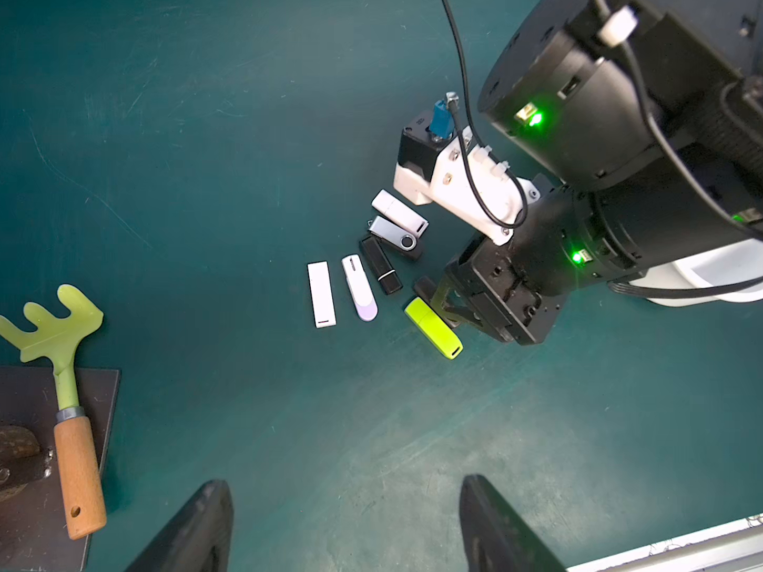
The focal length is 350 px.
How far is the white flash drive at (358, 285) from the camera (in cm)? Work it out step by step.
Actual size: about 5.8 cm
Opposite edges: (349, 255), (370, 320)
Apparent size = sqrt((370 - 349)^2 + (320 - 255)^2) = 68 px
Distance = focal length * actual size / apparent size = 350 * 5.8 / 68 = 29.9 cm
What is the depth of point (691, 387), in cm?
30.5
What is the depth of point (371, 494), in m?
0.279
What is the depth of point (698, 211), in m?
0.128
